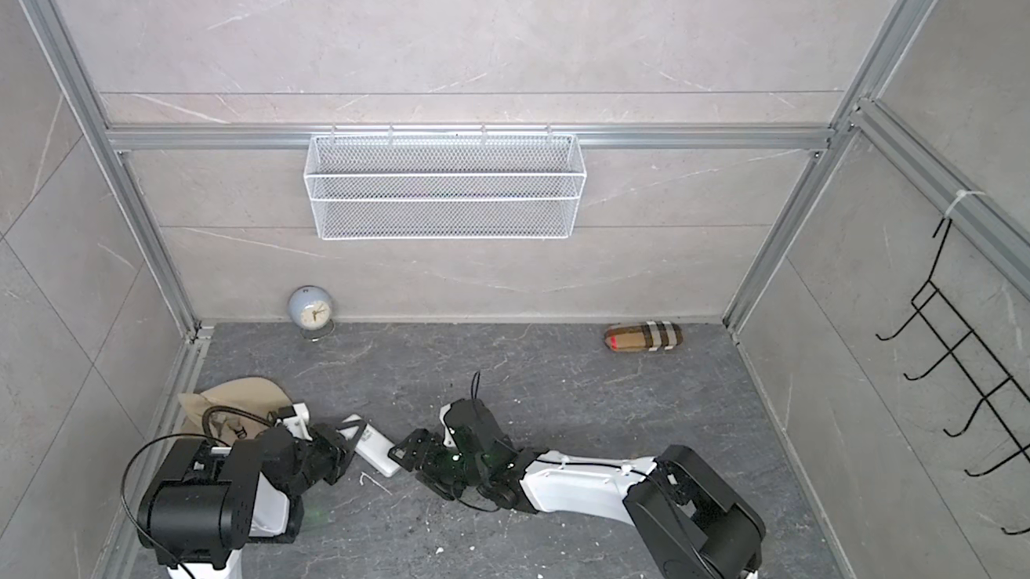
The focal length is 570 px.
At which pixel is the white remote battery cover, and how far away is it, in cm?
(363, 475), 99.4 cm
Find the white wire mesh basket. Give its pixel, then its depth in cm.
(353, 197), 95.3 cm
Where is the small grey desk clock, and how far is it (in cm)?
(310, 308), 115.9 cm
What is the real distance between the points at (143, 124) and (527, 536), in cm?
91.4
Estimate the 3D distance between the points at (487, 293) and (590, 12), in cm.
53.9
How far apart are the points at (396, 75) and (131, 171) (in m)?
0.496
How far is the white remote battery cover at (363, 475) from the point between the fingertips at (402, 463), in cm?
9.6
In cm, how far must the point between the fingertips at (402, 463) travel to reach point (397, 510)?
8.3
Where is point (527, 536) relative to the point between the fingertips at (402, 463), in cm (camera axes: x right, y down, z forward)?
20.4, 11.7, -0.9
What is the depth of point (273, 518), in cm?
74.2
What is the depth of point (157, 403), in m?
1.158
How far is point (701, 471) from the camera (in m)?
0.557
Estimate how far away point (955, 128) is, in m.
0.748
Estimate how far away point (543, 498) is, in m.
0.690
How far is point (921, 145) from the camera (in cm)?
79.1
